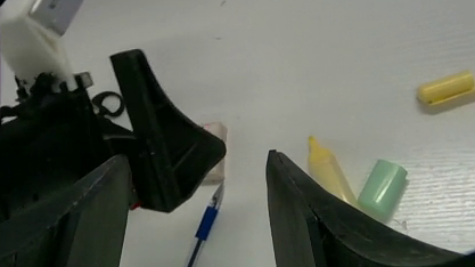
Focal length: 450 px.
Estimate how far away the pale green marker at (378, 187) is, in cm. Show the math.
True size ≈ 2.6 cm
Edges: (366, 181), (398, 198)
Size in pixels = √((398 − 366)² + (198 − 181)²) = 36 px
Distance from the camera = focal length × true size ÷ size in pixels = 450 × 2.6 ÷ 36 = 32.5 cm
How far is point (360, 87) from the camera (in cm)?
40.1
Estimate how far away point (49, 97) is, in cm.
25.9
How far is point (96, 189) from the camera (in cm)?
10.8
